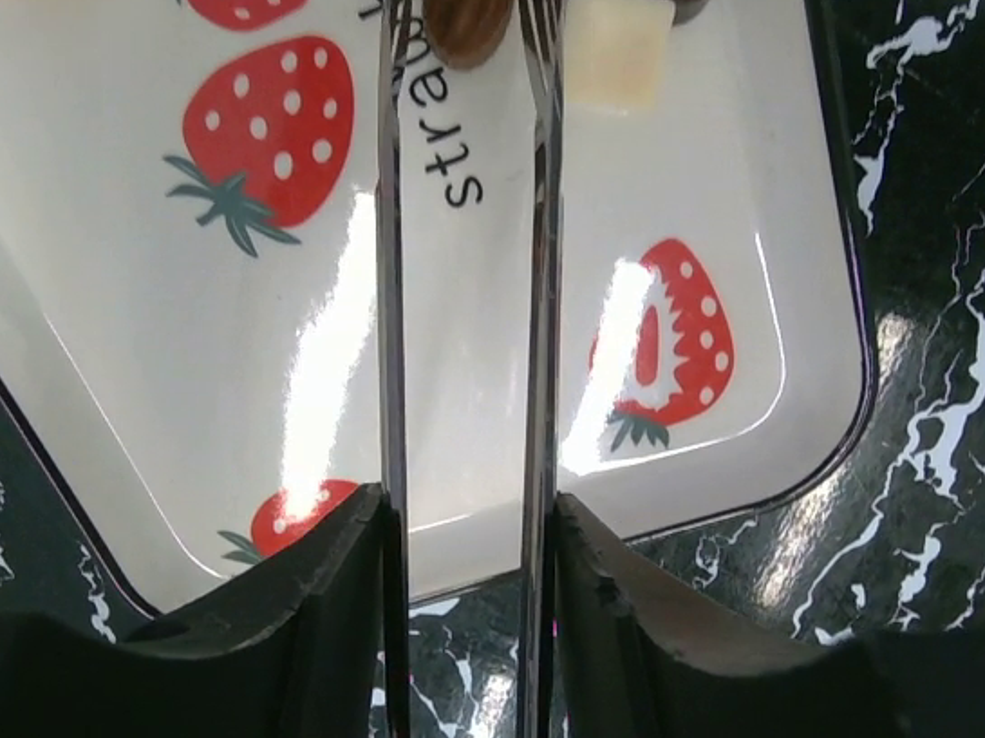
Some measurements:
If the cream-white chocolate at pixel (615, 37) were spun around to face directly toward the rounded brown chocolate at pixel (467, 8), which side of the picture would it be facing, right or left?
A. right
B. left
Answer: B
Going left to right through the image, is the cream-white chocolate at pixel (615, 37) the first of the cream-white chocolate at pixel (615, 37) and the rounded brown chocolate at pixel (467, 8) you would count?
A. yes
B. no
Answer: B
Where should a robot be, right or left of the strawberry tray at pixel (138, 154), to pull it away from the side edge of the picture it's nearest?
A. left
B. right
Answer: B
